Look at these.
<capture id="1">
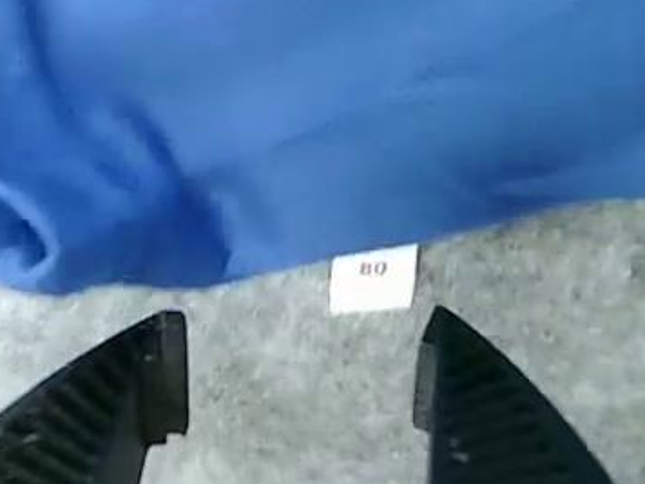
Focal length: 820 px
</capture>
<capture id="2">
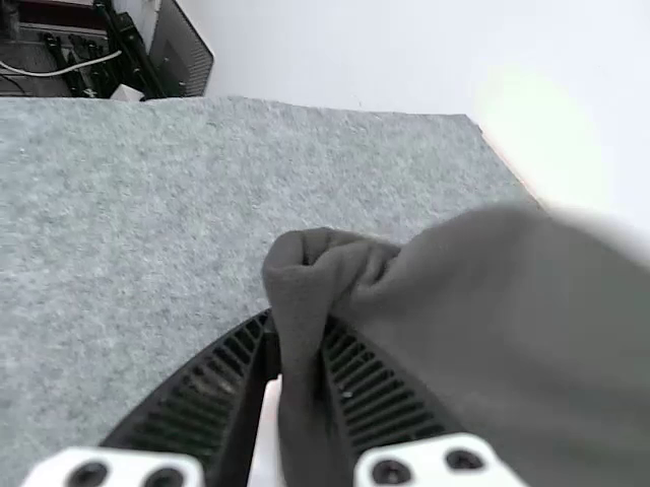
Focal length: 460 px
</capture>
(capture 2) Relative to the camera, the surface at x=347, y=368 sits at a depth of 109 mm.
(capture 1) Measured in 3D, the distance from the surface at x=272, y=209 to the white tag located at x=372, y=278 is 24 mm.
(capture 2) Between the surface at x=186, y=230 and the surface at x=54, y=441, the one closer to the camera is the surface at x=54, y=441.
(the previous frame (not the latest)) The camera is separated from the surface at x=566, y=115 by 136 mm.
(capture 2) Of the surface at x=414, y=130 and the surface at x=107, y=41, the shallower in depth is the surface at x=414, y=130.
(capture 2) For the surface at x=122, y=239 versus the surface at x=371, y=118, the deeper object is the surface at x=371, y=118.
